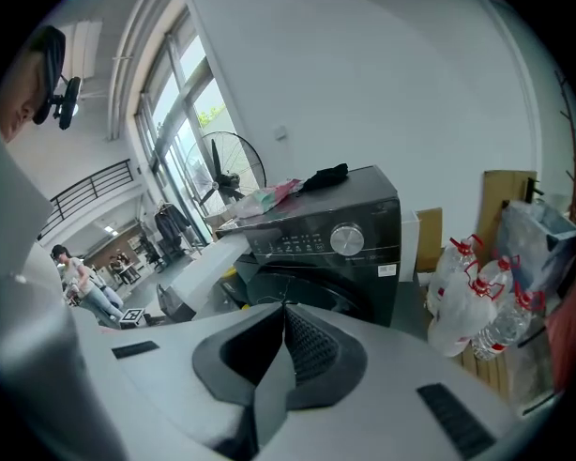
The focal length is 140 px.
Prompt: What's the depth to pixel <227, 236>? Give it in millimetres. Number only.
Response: 508

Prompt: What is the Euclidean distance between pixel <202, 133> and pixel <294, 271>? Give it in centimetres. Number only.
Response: 242.3

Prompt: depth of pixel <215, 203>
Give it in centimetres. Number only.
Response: 229.2

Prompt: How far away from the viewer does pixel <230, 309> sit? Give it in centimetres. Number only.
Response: 122.8

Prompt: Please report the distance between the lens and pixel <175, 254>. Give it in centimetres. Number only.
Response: 347.0

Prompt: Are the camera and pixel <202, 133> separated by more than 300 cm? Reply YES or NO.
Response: NO

